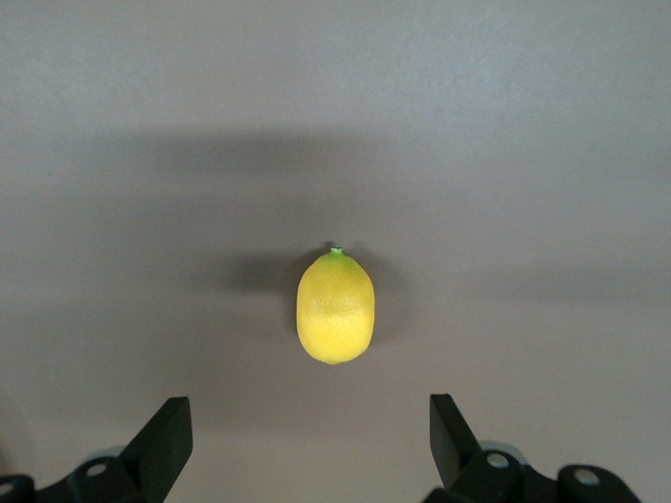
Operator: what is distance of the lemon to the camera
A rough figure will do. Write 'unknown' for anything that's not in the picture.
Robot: Approximately 29cm.
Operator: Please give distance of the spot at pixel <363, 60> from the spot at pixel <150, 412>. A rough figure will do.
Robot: About 38cm apart.
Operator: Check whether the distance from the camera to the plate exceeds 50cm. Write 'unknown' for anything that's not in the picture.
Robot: unknown
